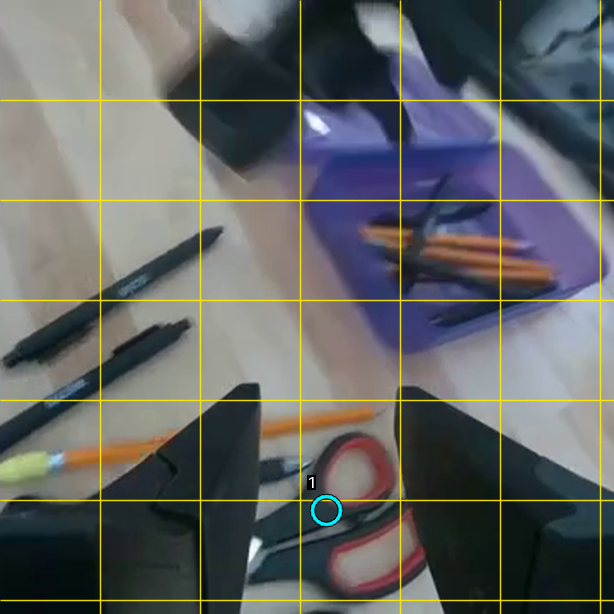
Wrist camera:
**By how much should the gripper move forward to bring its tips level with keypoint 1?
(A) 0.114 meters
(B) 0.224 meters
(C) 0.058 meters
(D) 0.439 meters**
(A) 0.114 meters

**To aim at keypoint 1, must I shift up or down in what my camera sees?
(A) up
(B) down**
(B) down

